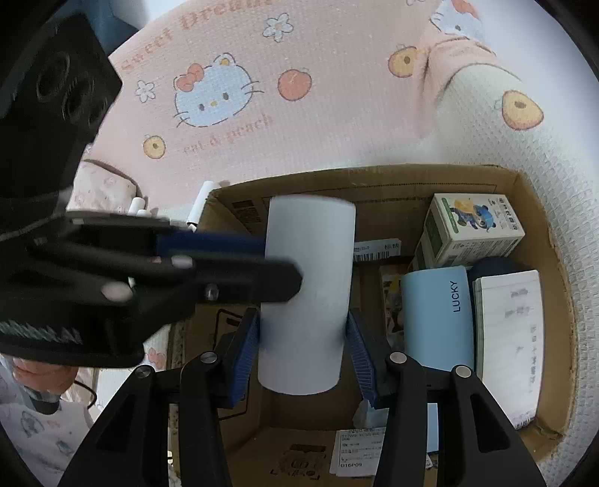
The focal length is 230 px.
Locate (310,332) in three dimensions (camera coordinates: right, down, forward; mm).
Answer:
(5, 37, 103)

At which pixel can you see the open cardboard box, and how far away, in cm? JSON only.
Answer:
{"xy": [374, 182], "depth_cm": 15.2}

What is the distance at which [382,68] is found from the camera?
281 millimetres

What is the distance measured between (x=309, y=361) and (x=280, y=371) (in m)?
0.016

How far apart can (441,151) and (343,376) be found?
0.337m

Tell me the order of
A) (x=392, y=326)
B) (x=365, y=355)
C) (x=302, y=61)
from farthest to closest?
(x=302, y=61)
(x=392, y=326)
(x=365, y=355)

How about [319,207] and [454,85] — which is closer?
[319,207]

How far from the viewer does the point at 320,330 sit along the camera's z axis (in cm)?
10.4

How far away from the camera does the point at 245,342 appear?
0.091 m

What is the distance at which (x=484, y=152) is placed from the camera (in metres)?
0.236

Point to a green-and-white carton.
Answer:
[472, 229]

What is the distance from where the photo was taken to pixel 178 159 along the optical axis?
1.491 feet

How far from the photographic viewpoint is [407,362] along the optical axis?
0.241 feet

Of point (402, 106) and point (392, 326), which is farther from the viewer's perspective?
point (402, 106)

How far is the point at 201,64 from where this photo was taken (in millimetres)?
300

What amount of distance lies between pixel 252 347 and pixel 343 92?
422 millimetres

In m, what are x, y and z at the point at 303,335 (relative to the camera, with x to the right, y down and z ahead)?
(0.002, 0.039, 0.103)

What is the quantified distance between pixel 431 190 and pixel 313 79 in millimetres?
336

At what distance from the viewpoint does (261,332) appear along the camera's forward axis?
11.1 centimetres
